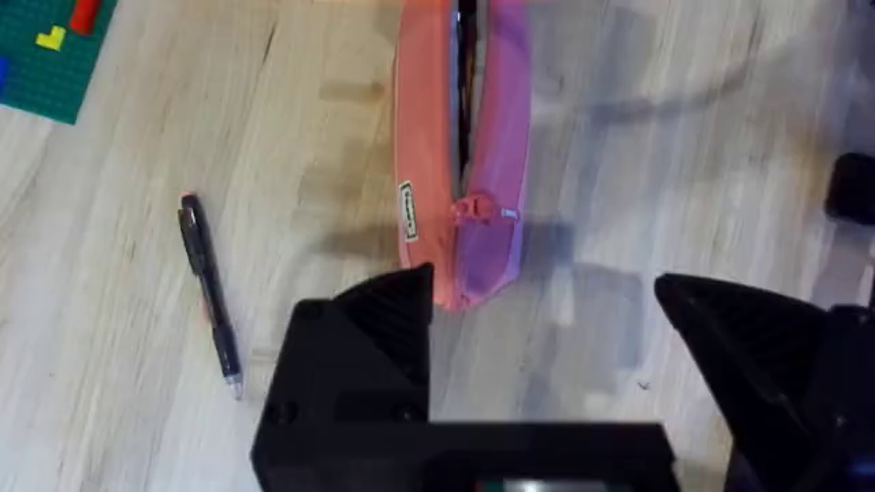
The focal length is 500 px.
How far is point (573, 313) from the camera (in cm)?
34.3
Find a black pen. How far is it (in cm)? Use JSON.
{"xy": [209, 295], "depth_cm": 34.1}
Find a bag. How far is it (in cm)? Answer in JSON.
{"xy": [465, 178], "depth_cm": 26.3}
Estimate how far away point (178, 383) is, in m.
0.34
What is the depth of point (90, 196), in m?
0.35
